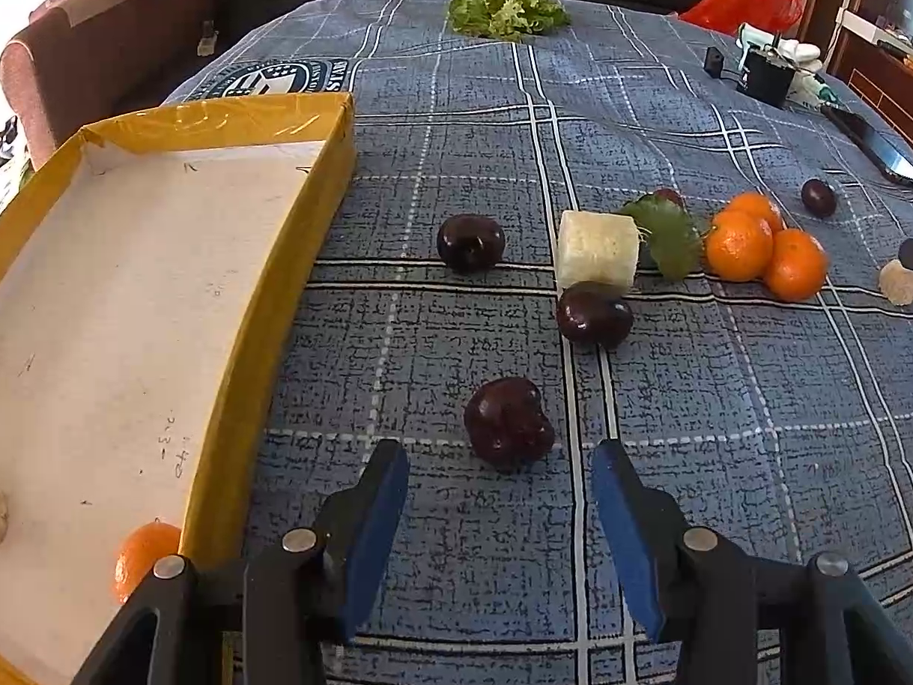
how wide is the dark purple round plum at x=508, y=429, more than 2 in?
No.
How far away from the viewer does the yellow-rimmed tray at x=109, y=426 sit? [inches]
The yellow-rimmed tray at x=109, y=426 sits about 5.2 in away.
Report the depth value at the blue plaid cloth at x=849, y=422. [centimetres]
It's roughly 16.5 cm from the lens.
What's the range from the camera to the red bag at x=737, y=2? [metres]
Close to 0.856 m.
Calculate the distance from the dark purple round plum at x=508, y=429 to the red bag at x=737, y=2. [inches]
Just about 50.9 in.
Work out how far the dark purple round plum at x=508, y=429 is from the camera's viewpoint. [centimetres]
It's about 13.8 cm away.
